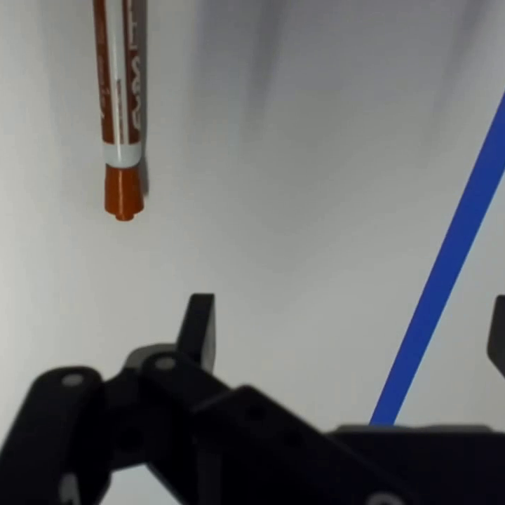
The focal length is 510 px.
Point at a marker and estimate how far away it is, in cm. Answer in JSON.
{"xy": [118, 188], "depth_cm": 24.2}
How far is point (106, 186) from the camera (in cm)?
24.4
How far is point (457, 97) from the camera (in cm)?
28.1
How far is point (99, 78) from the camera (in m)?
0.218
